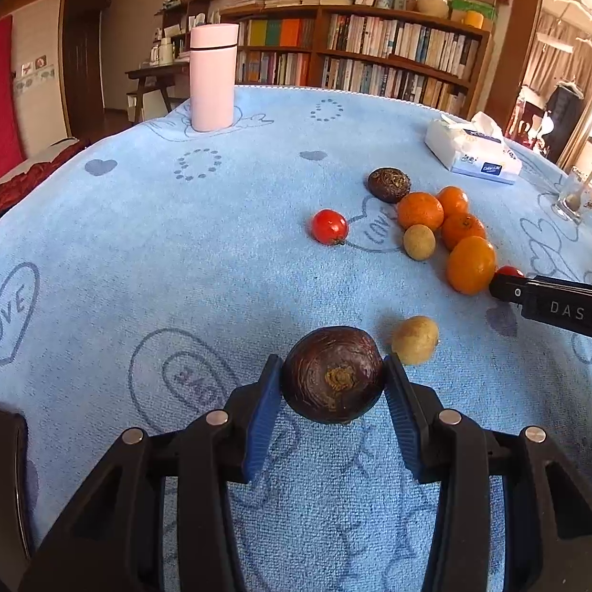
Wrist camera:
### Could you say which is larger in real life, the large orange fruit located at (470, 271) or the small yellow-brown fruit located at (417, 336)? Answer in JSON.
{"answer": "large orange fruit"}

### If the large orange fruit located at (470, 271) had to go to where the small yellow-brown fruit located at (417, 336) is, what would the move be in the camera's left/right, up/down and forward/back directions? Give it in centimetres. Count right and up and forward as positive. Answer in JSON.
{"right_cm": -5.1, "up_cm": -3.6, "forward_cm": -4.0}

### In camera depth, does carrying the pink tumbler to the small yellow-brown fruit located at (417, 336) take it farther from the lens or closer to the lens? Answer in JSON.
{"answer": "closer"}

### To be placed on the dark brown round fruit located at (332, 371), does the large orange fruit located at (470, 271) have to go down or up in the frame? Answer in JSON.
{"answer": "down"}

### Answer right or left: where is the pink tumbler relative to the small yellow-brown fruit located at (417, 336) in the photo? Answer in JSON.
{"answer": "left"}

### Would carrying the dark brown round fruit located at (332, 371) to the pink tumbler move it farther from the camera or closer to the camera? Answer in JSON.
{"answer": "farther"}

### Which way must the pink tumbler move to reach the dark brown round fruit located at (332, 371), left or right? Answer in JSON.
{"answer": "right"}

